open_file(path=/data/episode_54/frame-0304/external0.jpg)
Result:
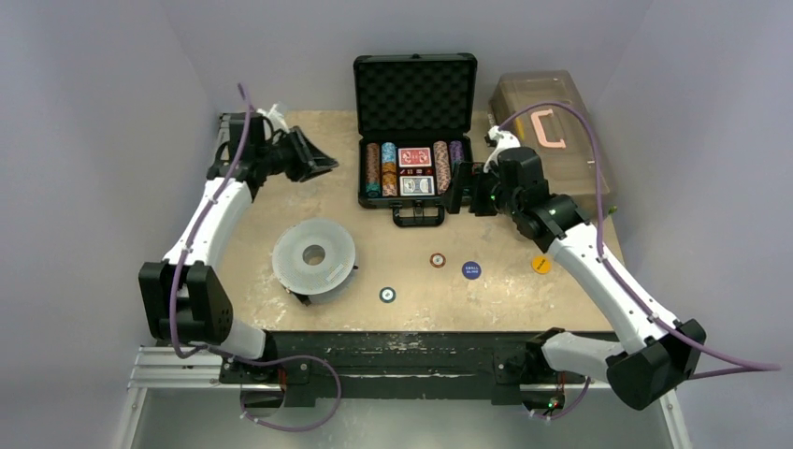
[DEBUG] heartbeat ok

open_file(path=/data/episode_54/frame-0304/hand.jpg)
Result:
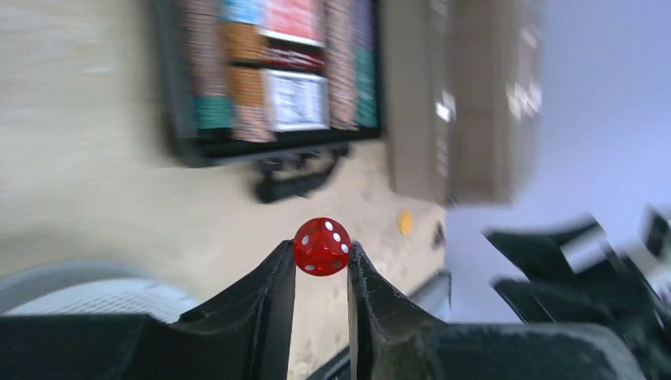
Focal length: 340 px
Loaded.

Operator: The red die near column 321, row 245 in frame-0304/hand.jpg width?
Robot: 22 millimetres
